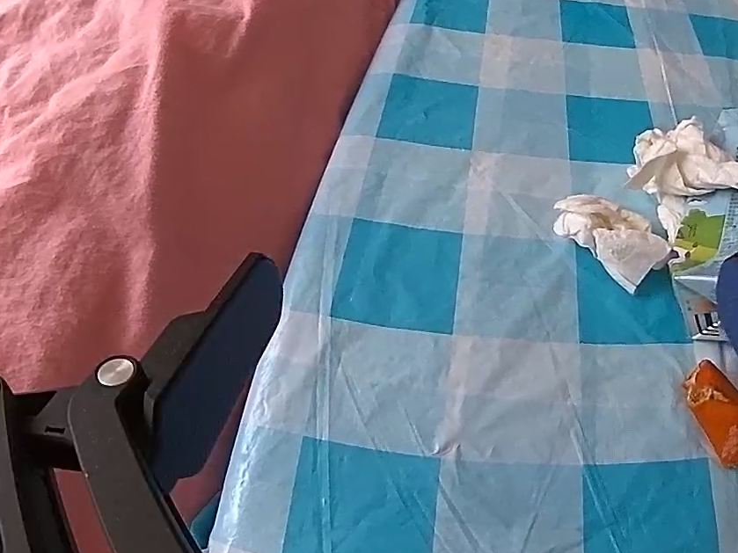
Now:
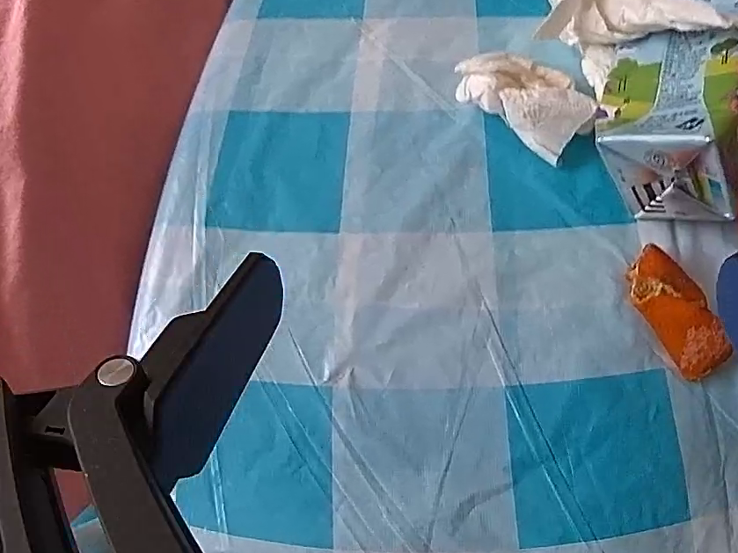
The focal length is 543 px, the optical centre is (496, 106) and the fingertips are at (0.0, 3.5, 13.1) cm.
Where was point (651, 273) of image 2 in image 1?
[705, 382]
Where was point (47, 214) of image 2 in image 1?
[171, 281]
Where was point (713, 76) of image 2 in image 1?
out of view
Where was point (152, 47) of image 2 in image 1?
[277, 147]
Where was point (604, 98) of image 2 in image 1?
[677, 242]
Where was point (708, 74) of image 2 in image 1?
out of view
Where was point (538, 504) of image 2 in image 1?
out of view
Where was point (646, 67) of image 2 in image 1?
[713, 218]
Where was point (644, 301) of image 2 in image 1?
[697, 404]
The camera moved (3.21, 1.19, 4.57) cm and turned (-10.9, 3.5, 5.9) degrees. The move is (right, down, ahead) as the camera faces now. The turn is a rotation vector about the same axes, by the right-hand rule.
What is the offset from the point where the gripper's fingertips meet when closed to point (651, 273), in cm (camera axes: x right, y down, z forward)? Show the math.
Match in image 1: (705, 382)
Lens distortion: too large to triangulate
Depth by eye ≈ 17.0 cm
Right of the camera ≈ 5.2 cm
Down from the camera ≈ 5.6 cm
From the fingertips = (right, down, depth) − fingertips = (5.2, 5.6, 17.0) − (0.0, 3.5, 13.1) = (5.2, 2.1, 3.9) cm
Between the fingers? no
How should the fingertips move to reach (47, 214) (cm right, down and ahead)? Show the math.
Match in image 1: (171, 281)
Lens distortion: too large to triangulate
Depth by eye ≈ 16.0 cm
Right of the camera ≈ -18.2 cm
Down from the camera ≈ 4.4 cm
From the fingertips = (right, down, depth) − fingertips = (-18.2, 4.4, 16.0) − (0.0, 3.5, 13.1) = (-18.2, 0.9, 2.9) cm
Between the fingers? no
